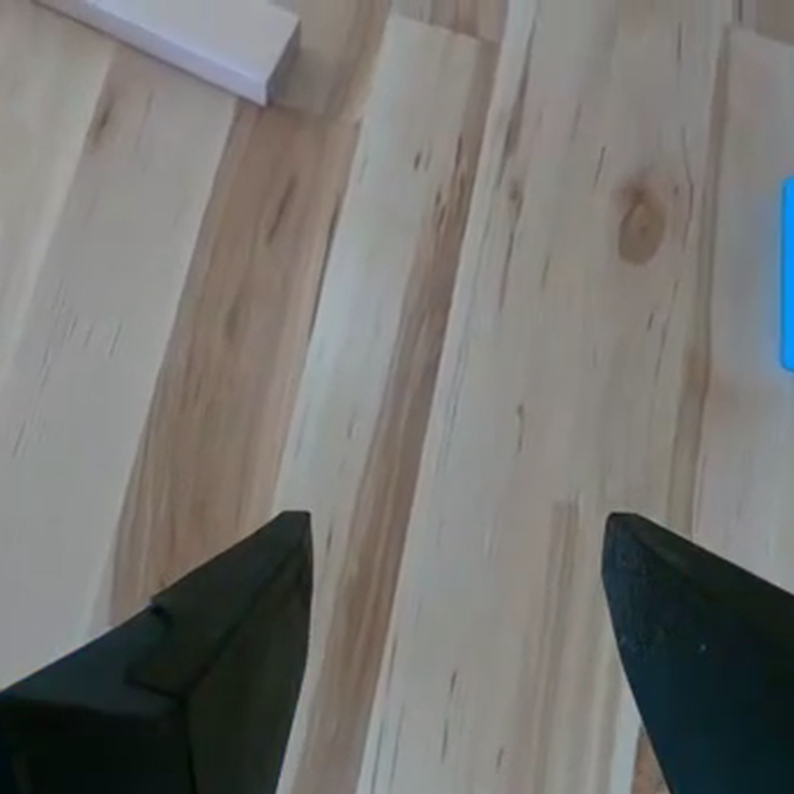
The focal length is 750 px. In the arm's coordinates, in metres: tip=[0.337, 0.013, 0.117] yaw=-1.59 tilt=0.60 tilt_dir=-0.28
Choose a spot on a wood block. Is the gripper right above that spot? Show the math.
Wood block: at (226, 37)
Where the gripper would land: (368, 573)
Error right in the picture ≈ -0.051 m
Error up in the picture ≈ 0.177 m
Picture right, in the arm's axes = (cos(yaw), sin(yaw)) = (cos(-1.59), sin(-1.59)) = (-0.019, -1.000)
Picture up, in the arm's axes = (-sin(yaw), cos(yaw)) = (1.000, -0.019)
Move = error right × picture right + error up × picture up = -0.051 × (-0.019, -1.000) + 0.177 × (1.000, -0.019) = (0.178, 0.048) m
Goal = tip + move = (0.337, 0.013) + (0.178, 0.048) = (0.515, 0.061) m
Length of the move = √(0.178² + 0.048²) = 0.184 m
Lined up (within 0.02 m)? 0.184 ≥ 0.02, so no
